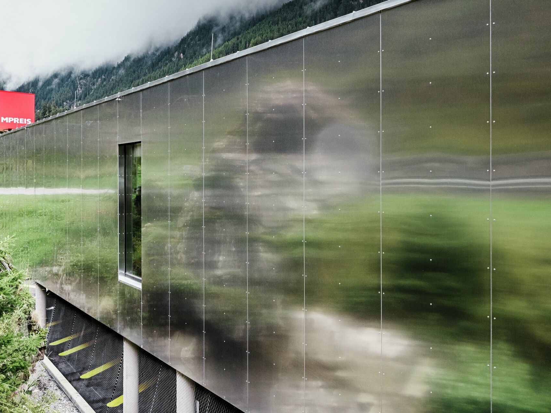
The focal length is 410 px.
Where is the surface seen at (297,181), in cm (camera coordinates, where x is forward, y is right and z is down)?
(400, 20, -24)

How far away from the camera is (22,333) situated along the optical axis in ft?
17.2

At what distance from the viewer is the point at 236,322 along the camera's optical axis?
4790 millimetres

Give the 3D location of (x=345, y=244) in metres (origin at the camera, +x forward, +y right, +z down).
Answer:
(3.60, 0.58, 0.33)

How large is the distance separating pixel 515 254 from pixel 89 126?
7.63 metres

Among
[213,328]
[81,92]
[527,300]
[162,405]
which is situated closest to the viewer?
[527,300]

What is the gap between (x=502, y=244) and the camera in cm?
278

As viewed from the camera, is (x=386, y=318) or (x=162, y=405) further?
(x=162, y=405)

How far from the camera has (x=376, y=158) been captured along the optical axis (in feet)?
10.9

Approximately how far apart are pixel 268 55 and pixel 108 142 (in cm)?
430

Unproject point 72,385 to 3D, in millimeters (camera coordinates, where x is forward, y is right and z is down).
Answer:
(8617, -4453, 3912)

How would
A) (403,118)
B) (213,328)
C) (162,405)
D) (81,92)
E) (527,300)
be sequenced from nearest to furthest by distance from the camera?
1. (527,300)
2. (403,118)
3. (213,328)
4. (162,405)
5. (81,92)

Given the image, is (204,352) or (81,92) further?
(81,92)

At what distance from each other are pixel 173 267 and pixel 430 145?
13.0 ft

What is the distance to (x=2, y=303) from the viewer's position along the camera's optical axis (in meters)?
4.90

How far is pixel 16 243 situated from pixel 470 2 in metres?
12.9

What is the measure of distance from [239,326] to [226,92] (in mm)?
2767

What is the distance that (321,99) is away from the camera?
149 inches

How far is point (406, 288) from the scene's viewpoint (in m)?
3.20

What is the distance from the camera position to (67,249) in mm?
8868

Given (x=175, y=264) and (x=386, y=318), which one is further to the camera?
(x=175, y=264)

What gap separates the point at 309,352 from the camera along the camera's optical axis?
393cm

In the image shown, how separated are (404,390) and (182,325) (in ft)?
10.9
